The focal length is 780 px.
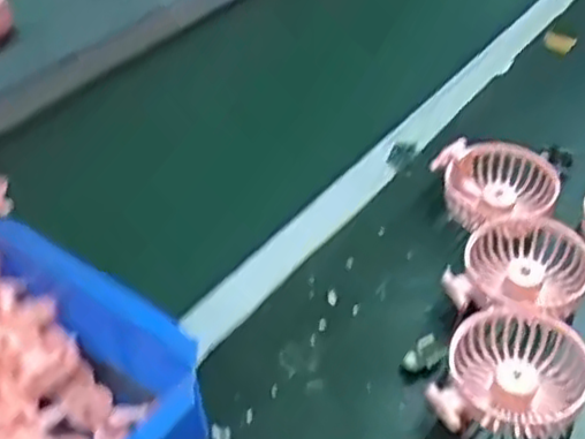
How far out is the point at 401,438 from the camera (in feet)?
1.598

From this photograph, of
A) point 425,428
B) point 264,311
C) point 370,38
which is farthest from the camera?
point 370,38

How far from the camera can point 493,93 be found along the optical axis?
84.1cm

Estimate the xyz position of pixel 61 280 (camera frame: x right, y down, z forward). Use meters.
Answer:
(-0.155, 0.041, 0.538)

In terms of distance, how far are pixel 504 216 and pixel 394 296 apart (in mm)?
106

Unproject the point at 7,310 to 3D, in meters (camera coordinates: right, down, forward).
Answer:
(-0.185, 0.059, 0.521)

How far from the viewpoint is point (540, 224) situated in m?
0.580

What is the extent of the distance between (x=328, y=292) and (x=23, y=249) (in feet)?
0.713

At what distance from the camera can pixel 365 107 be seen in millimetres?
1839

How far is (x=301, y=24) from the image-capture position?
1822 millimetres

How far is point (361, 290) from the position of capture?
587 mm

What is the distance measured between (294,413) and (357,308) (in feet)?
0.321

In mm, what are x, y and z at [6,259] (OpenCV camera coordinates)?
(-202, 29, 569)

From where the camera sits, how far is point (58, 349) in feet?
1.657

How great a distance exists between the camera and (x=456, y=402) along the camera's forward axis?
1.546 feet

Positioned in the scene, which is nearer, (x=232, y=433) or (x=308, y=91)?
(x=232, y=433)

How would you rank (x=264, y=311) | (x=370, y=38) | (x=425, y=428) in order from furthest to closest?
(x=370, y=38) > (x=264, y=311) > (x=425, y=428)

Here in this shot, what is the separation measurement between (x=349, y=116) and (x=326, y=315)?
4.312 feet

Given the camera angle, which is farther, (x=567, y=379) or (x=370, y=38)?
(x=370, y=38)

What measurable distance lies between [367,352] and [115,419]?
0.571 ft

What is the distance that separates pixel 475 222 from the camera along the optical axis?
60.5 centimetres

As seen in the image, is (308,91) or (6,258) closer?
(6,258)

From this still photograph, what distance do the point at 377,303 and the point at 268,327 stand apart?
3.36 inches
